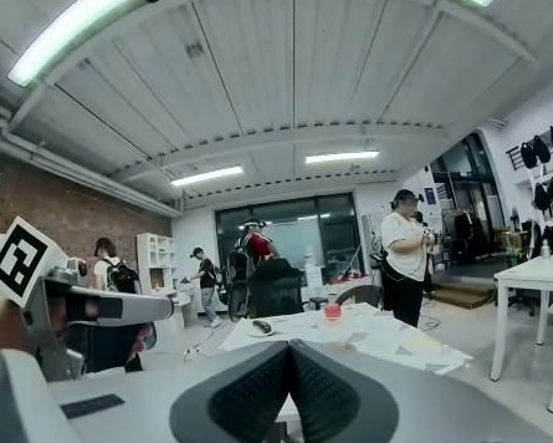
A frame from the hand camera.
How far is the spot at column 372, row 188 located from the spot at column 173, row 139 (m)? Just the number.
4.25
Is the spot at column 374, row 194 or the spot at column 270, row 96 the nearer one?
spot at column 270, row 96
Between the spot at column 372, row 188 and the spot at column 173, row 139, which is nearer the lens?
spot at column 173, row 139
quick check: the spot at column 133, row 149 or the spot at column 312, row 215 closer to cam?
spot at column 133, row 149
